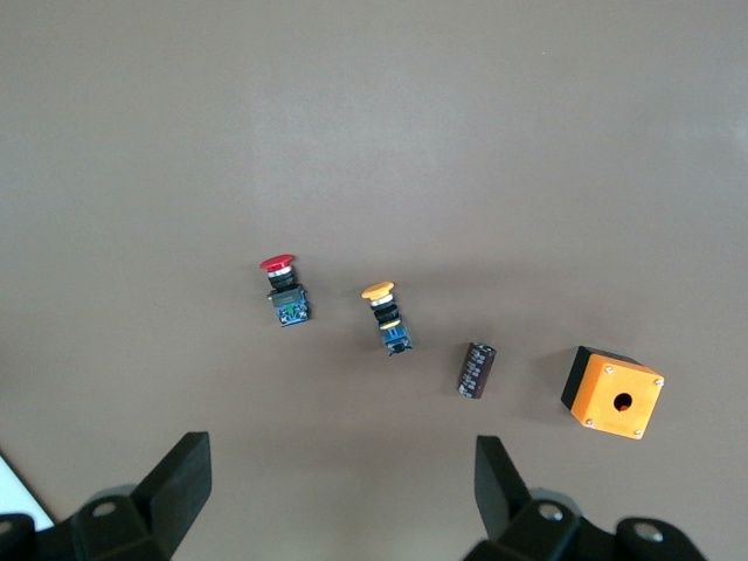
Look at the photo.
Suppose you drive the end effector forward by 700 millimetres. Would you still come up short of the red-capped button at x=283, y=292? No
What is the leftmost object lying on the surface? a red-capped push button
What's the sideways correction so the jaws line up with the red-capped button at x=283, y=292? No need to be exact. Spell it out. Ninety-one millimetres to the left
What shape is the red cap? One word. round
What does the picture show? Two push buttons, a small dark cylinder with white markings and an orange and black box lie on a grey surface, with black gripper fingers at the bottom.
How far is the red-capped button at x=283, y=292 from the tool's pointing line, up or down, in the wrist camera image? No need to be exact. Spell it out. Seven millimetres up
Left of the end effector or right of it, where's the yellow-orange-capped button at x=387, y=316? Right
